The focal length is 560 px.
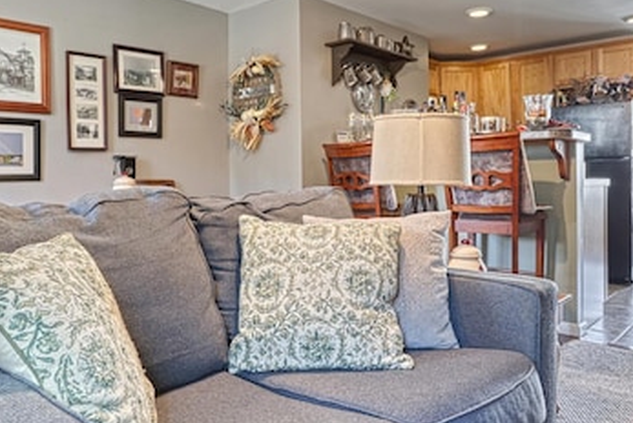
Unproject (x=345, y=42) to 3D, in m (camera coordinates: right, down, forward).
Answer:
(0.22, -1.27, 4.18)

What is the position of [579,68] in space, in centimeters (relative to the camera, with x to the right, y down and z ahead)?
(257, -141, 551)

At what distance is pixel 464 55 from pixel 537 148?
2.76m

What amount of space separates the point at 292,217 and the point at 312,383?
0.63 metres

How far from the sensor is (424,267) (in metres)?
1.77

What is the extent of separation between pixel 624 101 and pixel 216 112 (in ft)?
11.8

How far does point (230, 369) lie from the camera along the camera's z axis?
1556 millimetres

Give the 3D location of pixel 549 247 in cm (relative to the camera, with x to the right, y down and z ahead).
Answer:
(150, 22, 366)

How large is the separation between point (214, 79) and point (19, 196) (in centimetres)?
172

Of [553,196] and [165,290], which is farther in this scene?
[553,196]

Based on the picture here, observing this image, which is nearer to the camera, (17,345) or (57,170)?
(17,345)

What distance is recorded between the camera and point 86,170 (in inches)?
141

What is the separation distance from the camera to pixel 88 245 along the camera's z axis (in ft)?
4.55

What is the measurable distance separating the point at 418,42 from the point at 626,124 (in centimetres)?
198

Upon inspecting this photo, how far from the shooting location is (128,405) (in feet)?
3.19

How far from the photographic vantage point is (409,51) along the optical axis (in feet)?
15.9

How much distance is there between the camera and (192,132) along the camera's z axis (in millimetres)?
4221

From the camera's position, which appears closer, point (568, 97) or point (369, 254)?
point (369, 254)

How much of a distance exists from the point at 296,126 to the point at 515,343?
2.67 metres

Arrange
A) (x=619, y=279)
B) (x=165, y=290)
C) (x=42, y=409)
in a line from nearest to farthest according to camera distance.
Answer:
(x=42, y=409)
(x=165, y=290)
(x=619, y=279)

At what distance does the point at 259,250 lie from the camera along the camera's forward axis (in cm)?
164

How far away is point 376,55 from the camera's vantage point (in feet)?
15.3

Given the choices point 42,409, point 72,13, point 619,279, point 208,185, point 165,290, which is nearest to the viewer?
point 42,409
